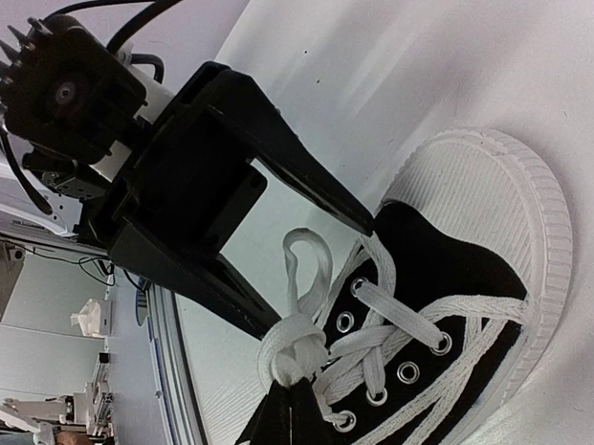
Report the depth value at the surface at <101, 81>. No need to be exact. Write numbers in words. Nine centimetres.
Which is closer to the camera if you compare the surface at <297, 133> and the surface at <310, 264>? The surface at <310, 264>.
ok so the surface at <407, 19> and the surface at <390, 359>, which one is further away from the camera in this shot The surface at <407, 19>.
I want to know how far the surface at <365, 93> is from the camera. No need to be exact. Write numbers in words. Twenty-two centimetres.
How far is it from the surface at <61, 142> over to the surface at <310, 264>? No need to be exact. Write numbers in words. Eighteen centimetres.
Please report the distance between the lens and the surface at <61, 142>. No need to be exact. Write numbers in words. Eight centimetres.
